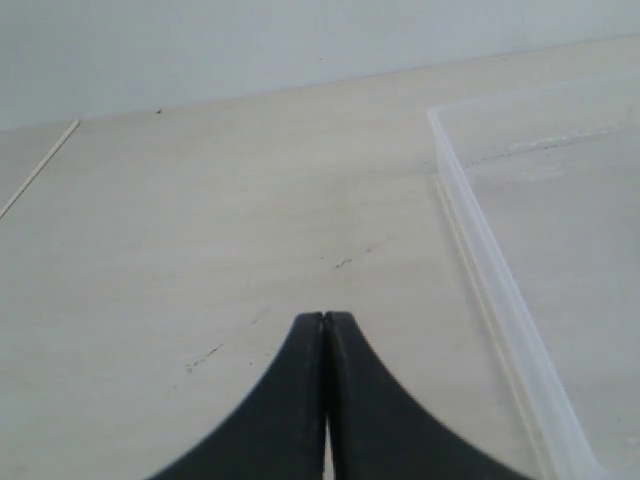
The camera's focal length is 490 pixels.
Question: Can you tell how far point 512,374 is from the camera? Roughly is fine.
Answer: 28cm

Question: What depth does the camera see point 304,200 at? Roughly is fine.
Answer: 44cm

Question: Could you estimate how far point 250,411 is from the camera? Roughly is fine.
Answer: 8cm

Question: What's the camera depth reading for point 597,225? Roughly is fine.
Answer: 36cm

